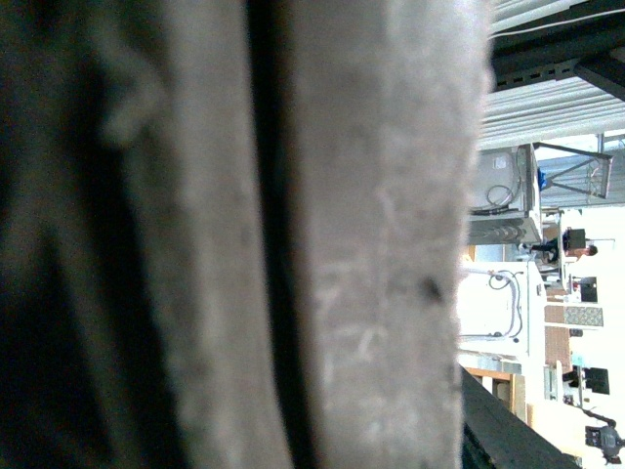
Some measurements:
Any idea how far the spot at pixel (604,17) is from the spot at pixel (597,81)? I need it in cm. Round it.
9cm
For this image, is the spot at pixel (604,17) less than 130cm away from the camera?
Yes
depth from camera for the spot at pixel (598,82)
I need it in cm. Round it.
56cm
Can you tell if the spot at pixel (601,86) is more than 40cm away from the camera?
Yes
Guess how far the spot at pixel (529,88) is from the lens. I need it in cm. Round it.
62cm
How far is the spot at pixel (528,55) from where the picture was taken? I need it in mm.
596mm
